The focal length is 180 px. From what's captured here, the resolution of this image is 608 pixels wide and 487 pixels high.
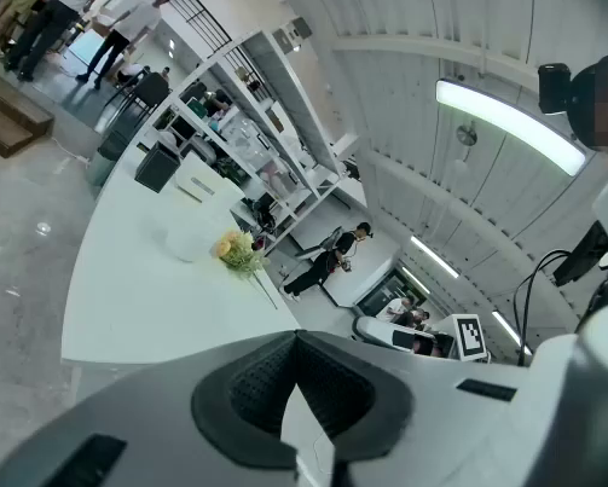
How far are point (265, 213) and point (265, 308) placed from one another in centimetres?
182.5

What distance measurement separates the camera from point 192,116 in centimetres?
99.5

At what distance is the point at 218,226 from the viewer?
372mm

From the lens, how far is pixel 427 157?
7.028 ft

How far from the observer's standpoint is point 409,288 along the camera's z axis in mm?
5758

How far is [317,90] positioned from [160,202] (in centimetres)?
716.8

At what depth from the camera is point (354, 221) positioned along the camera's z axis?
554.9 centimetres

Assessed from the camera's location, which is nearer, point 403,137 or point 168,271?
point 168,271

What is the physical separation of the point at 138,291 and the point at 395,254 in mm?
6361

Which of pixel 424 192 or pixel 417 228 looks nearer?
pixel 424 192

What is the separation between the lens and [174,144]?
1.402 meters

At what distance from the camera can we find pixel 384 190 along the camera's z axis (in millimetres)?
3916

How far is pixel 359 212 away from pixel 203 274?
5615mm

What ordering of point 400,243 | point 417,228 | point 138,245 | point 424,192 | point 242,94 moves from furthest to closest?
point 400,243
point 417,228
point 424,192
point 242,94
point 138,245

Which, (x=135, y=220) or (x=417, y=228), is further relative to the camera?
(x=417, y=228)

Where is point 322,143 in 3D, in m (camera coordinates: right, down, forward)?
(0.216, -1.136, 1.914)

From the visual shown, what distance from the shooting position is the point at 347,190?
16.736 feet

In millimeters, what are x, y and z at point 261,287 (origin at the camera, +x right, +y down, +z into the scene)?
(-143, 149, 599)

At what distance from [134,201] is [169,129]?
2168 millimetres

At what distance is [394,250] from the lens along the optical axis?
560.8 cm

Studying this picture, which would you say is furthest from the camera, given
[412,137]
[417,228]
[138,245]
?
[417,228]

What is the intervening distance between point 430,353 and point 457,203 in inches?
117.90

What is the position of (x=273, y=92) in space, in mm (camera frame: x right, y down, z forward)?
(-311, -1684, 1664)
